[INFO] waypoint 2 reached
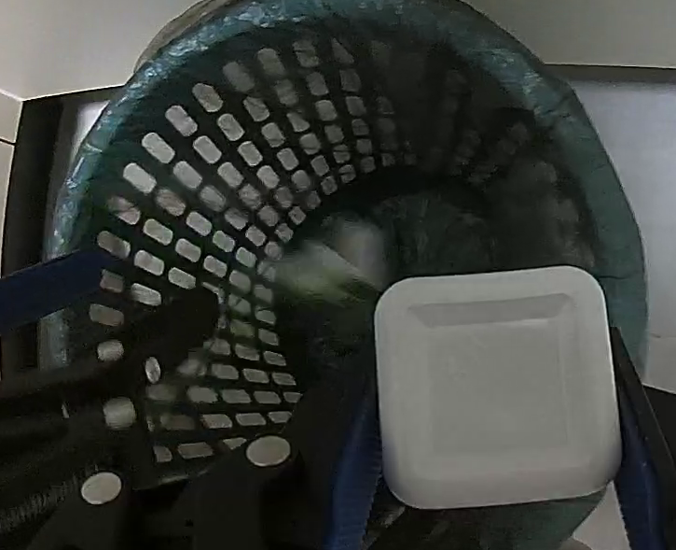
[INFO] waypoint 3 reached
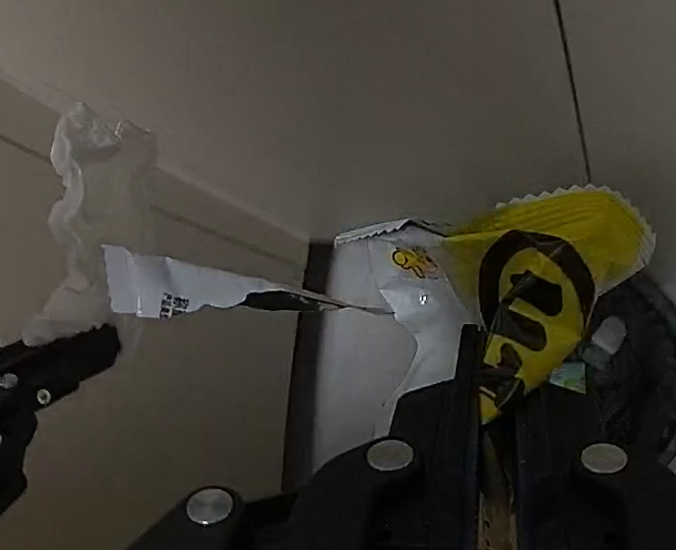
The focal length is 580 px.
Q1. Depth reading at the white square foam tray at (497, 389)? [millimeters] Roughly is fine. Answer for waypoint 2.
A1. approx. 89 mm

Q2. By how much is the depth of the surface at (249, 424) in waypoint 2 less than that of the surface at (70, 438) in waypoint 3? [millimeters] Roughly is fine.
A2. 168 mm

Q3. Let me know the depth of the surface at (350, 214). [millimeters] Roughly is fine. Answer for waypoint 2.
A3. approx. 449 mm

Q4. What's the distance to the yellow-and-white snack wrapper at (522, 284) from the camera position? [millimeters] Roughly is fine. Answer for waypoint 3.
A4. approx. 97 mm

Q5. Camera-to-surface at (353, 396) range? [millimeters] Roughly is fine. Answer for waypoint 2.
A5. approx. 98 mm

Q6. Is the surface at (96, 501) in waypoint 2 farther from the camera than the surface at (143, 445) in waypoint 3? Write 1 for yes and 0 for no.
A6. 0

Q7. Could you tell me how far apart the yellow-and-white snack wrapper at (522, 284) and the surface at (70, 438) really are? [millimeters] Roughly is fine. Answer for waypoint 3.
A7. approx. 566 mm

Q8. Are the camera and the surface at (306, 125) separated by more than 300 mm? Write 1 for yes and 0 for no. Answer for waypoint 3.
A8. 1

